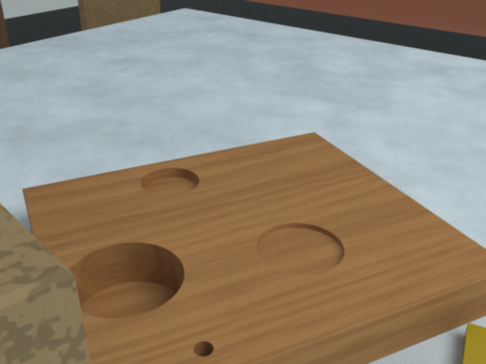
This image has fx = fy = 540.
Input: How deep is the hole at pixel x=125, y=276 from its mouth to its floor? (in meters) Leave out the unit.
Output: 0.025
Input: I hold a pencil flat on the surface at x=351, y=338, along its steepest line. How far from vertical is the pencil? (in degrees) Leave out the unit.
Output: 0
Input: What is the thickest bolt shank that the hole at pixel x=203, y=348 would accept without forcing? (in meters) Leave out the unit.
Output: 0.008
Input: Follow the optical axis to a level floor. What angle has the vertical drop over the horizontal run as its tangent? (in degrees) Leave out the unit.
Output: 29
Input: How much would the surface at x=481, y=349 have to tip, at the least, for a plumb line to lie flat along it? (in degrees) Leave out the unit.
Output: 90
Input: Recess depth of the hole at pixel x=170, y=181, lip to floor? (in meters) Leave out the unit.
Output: 0.007
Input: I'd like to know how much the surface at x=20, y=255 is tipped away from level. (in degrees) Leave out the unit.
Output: 0
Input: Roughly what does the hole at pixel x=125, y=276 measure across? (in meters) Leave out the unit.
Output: 0.055
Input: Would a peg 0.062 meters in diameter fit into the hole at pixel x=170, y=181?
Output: no
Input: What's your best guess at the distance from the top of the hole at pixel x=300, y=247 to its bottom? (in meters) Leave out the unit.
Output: 0.003
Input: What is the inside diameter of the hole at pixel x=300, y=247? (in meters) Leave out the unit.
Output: 0.044
